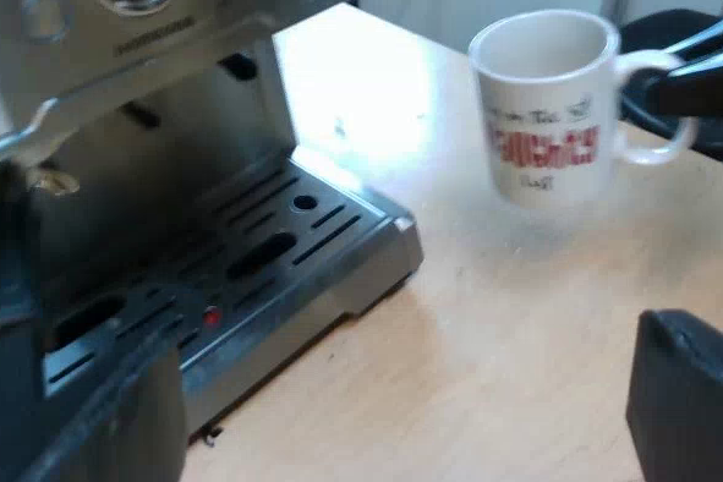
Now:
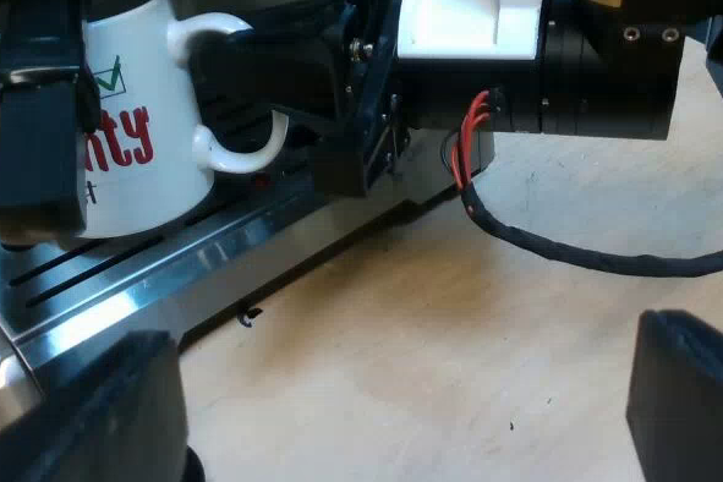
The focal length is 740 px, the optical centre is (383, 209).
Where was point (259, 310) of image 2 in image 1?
[221, 429]
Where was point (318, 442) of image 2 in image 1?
out of view
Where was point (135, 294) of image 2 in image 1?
hidden
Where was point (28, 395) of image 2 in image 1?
out of view
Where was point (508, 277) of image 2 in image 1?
[441, 371]
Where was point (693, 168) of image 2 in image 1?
[605, 245]
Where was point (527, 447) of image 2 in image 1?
out of view
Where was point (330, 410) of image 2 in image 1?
out of view
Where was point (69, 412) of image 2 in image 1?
on the gripper
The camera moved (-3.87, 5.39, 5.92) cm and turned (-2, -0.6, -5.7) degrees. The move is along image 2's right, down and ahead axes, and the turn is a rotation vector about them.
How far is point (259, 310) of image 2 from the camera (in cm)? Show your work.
Match in image 1: (221, 429)
Lens distortion: small
With the camera's turn undone = (221, 429) rotated by (2, 0.6, 5.7) degrees = (211, 384)
Parallax in y = 384 − 310 = 74 px
Pixels from centre = 384 − 209 = 175 px
Depth = (focal length × move down − pixels from centre × move ahead) / parallax = (740 × 5.39 − 175 × 5.92) / 74 = (3988.6 − 1036) / 74 = 2952.6 / 74 = 39.9 cm
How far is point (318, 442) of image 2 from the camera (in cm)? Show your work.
Match in image 1: out of view, so can't triangulate
Depth by eye ≈ 34.4 cm
